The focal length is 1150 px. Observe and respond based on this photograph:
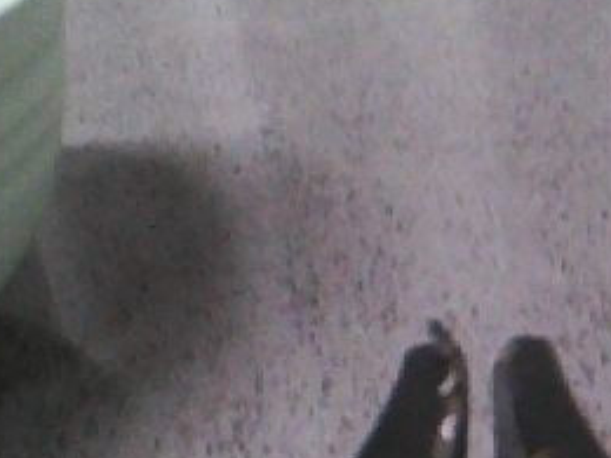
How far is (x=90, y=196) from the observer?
385 millimetres

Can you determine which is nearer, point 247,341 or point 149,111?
point 247,341

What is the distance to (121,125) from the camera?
0.434 m

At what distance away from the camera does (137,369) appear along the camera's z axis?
0.964 feet

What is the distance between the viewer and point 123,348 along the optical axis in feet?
0.996

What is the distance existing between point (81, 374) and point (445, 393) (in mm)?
208

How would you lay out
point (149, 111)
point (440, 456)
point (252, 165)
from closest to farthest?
point (440, 456)
point (252, 165)
point (149, 111)

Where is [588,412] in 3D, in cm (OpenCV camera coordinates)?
(6.1, 4.0, 24.8)

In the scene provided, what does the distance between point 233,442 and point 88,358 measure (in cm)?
5.7

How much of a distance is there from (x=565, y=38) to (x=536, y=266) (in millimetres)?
170

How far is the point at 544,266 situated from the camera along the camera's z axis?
0.301m

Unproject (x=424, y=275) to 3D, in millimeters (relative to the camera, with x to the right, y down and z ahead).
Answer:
(31, 13, 307)

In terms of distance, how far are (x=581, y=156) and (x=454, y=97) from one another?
70 millimetres

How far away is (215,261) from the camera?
0.334 metres

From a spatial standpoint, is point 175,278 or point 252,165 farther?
point 252,165

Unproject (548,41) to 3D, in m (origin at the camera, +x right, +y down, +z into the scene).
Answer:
(0.095, -0.074, 0.443)

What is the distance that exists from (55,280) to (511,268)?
12.9cm

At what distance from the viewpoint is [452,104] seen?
0.402 metres

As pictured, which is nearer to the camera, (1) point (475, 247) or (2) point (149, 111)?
(1) point (475, 247)

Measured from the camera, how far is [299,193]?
36.2 centimetres

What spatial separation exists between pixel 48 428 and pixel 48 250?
8.8 cm

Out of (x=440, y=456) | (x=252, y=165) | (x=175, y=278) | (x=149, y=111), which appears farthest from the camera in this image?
(x=149, y=111)

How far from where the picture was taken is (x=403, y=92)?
0.421 m
